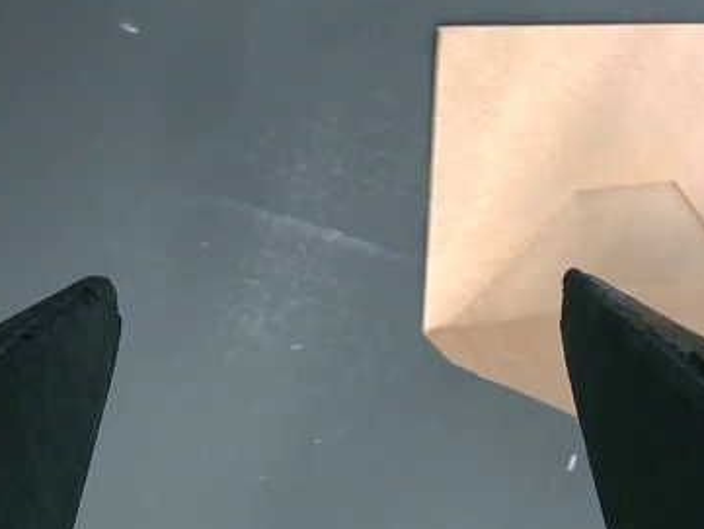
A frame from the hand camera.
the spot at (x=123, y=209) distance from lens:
9.1 inches.
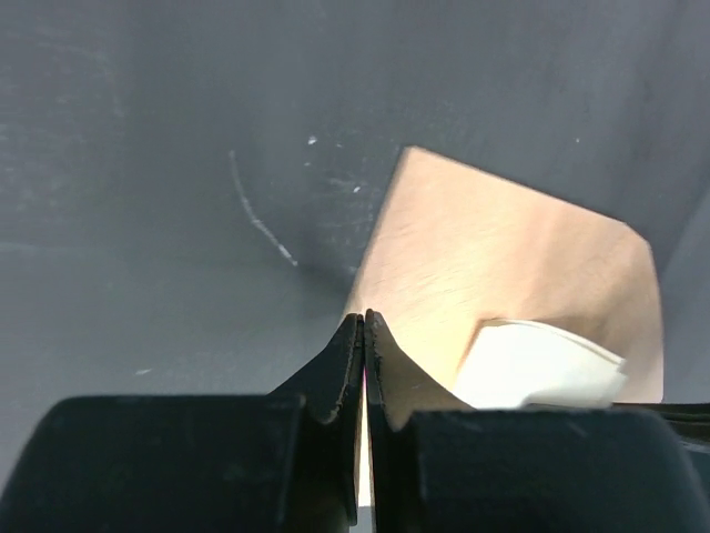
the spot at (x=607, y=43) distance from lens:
5.8 inches.
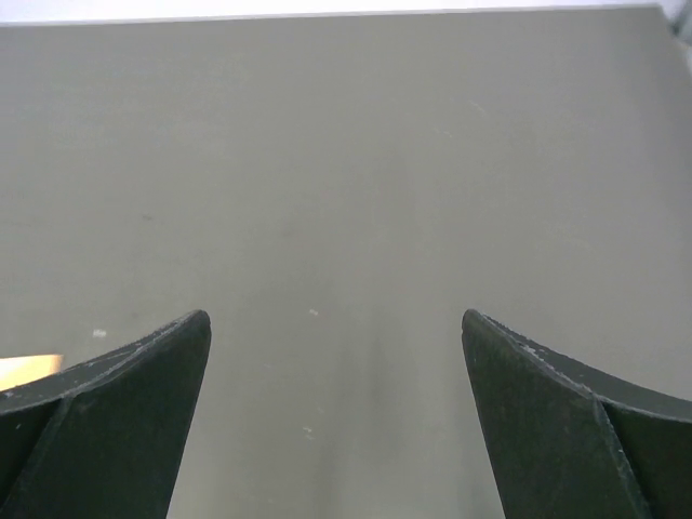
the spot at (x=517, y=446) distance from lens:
4.1 inches.
